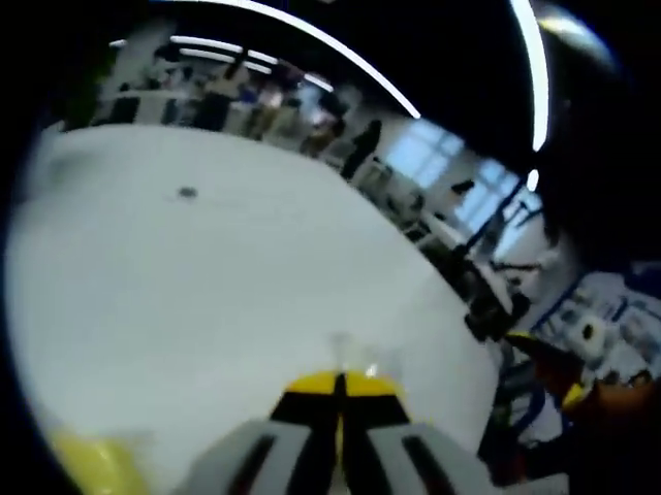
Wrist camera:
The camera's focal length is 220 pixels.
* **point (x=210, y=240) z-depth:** 252 mm
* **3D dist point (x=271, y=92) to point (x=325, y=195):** 2897 mm
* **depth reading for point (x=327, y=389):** 84 mm
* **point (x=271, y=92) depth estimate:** 2176 mm
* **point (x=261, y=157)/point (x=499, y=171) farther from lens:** point (x=499, y=171)
